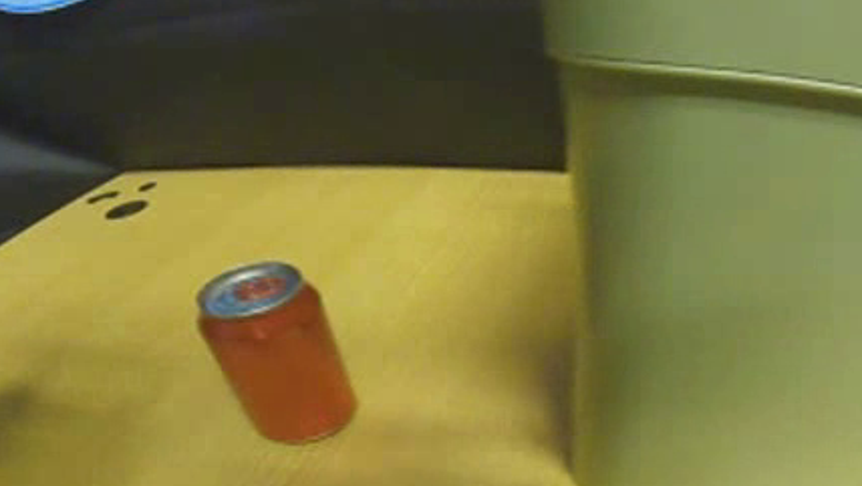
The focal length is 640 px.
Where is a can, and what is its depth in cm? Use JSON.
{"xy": [266, 335], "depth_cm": 31.4}
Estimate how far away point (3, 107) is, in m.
0.690
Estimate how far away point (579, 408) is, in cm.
27.2
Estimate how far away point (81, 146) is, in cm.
78.8
